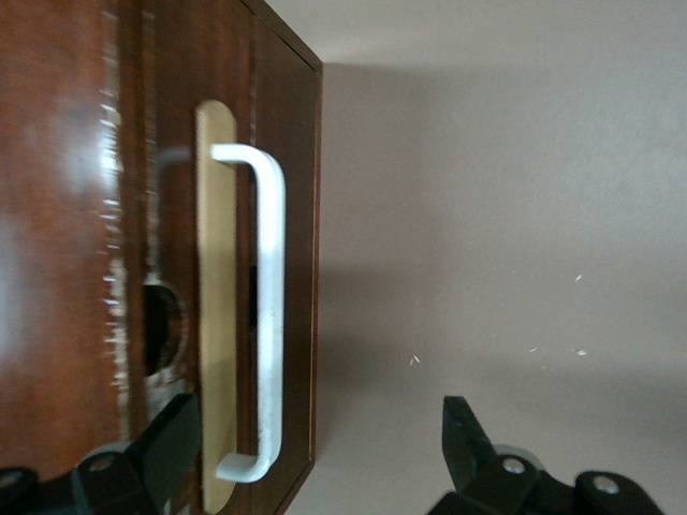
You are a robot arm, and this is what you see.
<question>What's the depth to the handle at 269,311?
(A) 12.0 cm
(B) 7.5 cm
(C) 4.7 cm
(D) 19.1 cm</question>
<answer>D</answer>
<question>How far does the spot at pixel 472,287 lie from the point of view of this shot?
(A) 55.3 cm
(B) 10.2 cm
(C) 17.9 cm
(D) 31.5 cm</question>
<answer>D</answer>
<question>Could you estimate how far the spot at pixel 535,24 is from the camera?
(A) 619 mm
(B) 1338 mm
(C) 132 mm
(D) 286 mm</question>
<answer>D</answer>
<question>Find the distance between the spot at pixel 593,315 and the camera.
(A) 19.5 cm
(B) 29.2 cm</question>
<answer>B</answer>
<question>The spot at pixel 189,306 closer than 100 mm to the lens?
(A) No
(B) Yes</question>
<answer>A</answer>
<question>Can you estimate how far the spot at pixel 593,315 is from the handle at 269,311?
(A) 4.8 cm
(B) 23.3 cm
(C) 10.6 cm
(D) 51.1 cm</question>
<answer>B</answer>
